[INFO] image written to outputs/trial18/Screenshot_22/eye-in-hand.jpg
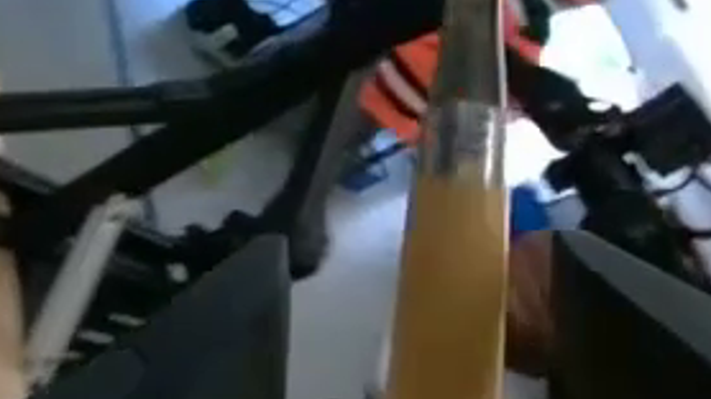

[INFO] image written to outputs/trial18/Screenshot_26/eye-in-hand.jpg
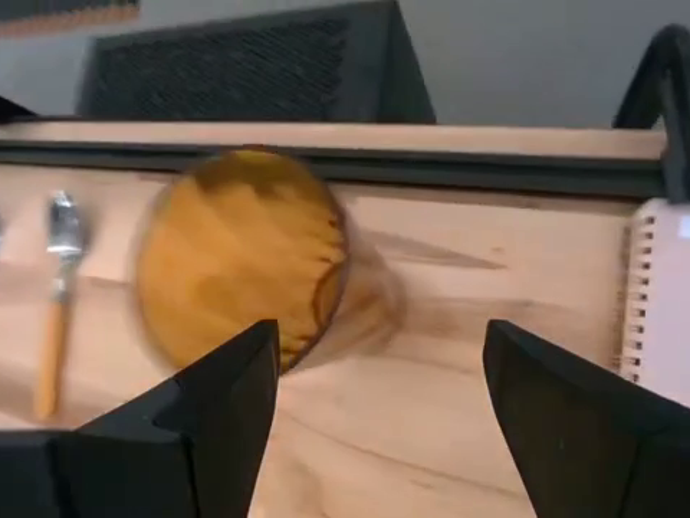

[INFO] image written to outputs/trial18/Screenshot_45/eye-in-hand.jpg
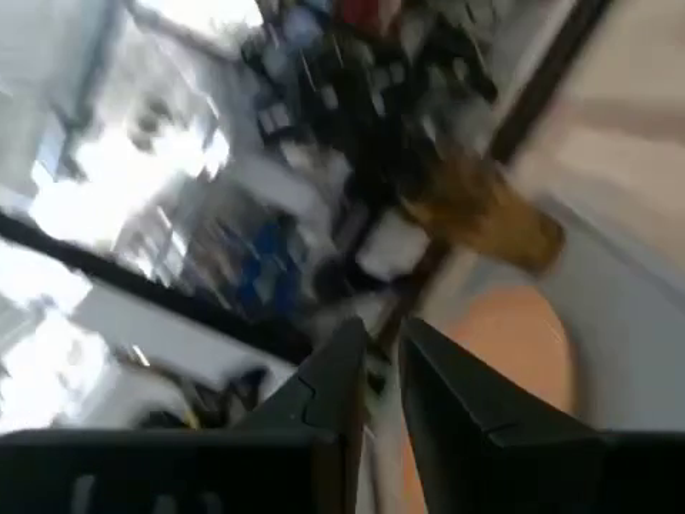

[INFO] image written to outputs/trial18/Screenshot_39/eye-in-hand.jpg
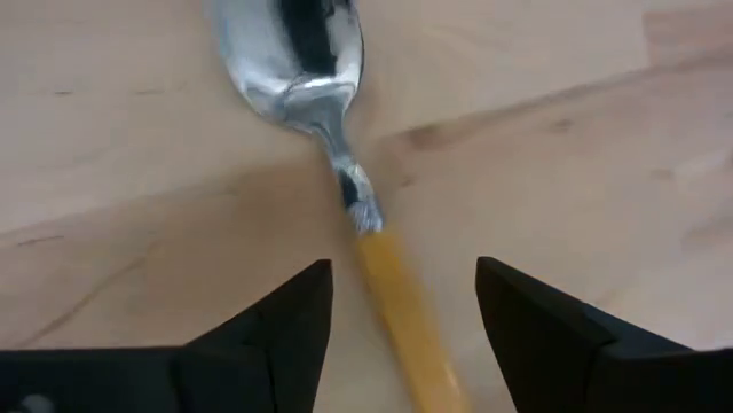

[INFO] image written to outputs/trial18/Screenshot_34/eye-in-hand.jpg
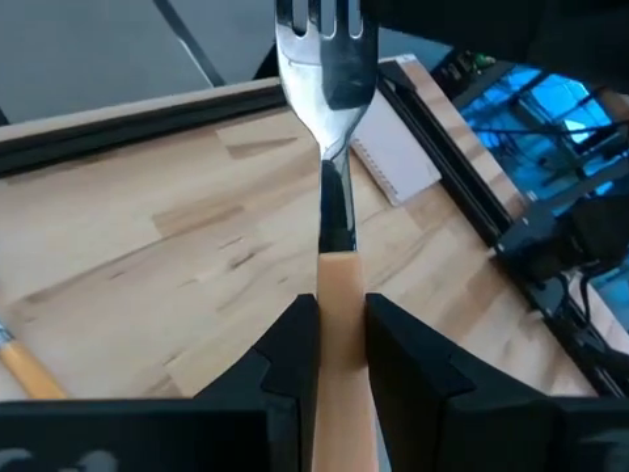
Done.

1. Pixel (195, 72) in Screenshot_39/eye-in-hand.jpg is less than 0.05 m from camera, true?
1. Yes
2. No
2
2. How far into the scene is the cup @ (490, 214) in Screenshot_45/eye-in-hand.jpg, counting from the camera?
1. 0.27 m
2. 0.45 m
2
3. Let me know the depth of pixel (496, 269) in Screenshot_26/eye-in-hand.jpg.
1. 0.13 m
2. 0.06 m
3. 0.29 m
3
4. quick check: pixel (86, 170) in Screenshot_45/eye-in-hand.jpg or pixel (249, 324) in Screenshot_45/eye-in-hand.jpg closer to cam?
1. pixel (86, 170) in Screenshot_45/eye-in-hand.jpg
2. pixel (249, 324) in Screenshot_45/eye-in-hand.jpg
2
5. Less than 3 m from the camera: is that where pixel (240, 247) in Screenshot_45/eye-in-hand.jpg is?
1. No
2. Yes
1
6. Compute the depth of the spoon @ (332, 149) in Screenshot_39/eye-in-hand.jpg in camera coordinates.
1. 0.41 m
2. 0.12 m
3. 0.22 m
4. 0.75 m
2
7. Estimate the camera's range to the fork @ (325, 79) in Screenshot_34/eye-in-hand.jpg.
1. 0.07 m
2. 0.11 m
2
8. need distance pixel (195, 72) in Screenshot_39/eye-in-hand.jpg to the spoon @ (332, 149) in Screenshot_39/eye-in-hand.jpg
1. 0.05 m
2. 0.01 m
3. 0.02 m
1
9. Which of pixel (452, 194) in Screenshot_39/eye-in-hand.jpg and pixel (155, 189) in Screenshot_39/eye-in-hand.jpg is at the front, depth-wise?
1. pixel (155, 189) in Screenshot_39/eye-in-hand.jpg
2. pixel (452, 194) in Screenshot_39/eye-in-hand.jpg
1
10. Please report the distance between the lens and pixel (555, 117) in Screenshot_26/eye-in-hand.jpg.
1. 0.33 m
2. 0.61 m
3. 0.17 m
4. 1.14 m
4
